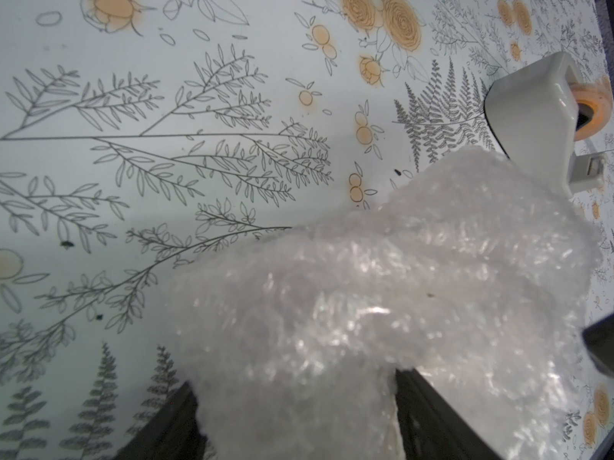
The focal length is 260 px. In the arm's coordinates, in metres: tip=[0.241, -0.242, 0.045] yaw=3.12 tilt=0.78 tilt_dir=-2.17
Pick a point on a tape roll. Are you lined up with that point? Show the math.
Tape roll: pixel (593, 94)
Going straight down, the gripper lands at: (272, 354)
Offset right in the image ≈ 0.233 m
Offset up in the image ≈ 0.160 m
Image right, in the arm's axes = (cos(yaw), sin(yaw)) = (cos(3.12), sin(3.12)) = (-1.000, 0.022)
Image up, in the arm's axes = (-sin(yaw), cos(yaw)) = (-0.022, -1.000)
Move = offset right × image right + offset up × image up = 0.233 × (-1.000, 0.022) + 0.160 × (-0.022, -1.000) = (-0.237, -0.155) m
New position = tip + move = (0.241, -0.242) + (-0.237, -0.155) = (0.004, -0.397) m
Length of the move = √((-0.237)² + (-0.155)²) = 0.283 m
Lined up (within 0.02 m)? 0.283 ≥ 0.02, so no
